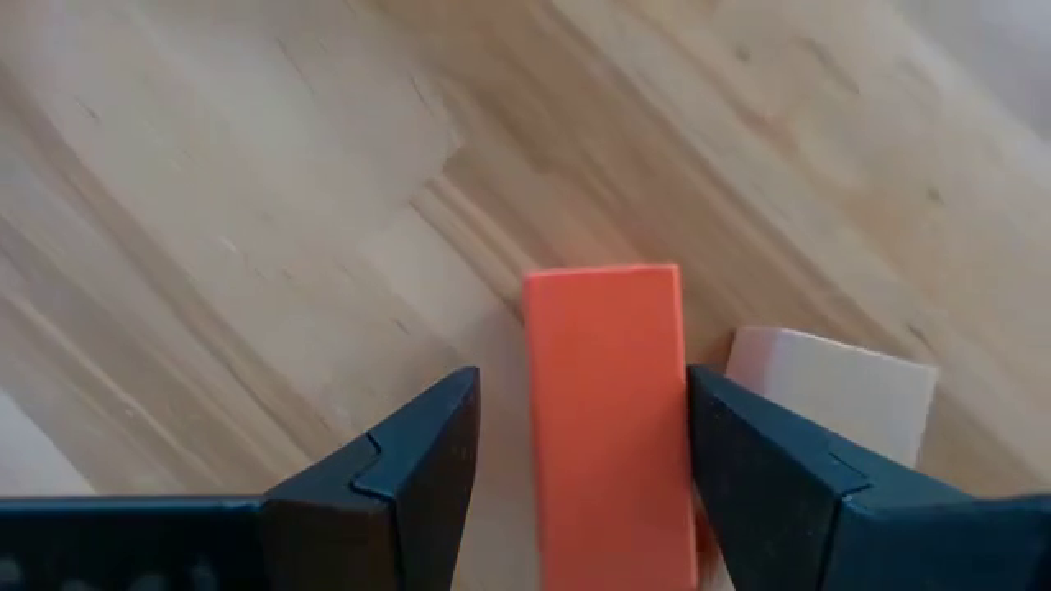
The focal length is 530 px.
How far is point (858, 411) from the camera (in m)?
0.11
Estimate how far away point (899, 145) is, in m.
0.12
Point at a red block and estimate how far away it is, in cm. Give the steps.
Position in the image: (606, 417)
Edge pixels: (532, 435), (686, 426)
Span in pixels = √((686 − 532)² + (435 − 426)²) = 154 px
Actual span ≈ 2.9 cm
Distance from the camera = focal length × actual span ÷ span in pixels = 530 × 2.9 ÷ 154 = 10.0 cm
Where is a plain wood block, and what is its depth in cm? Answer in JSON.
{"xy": [838, 403], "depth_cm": 11.0}
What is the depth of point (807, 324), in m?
0.12
